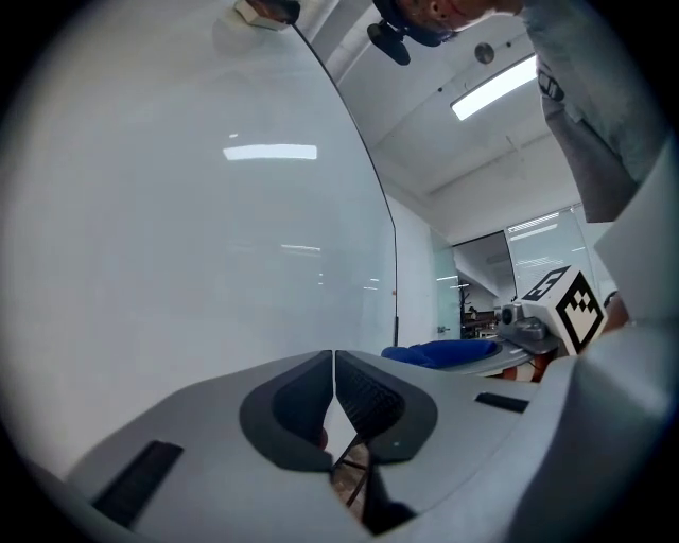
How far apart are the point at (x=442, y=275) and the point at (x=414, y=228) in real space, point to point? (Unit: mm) 853 mm
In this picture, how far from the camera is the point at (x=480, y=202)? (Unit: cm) 212.4 cm
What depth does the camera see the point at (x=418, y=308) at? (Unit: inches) 66.0 in
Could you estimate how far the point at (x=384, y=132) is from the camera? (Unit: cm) 161.4 cm
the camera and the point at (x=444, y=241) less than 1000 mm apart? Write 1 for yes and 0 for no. 0
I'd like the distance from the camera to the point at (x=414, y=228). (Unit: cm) 196.0 cm
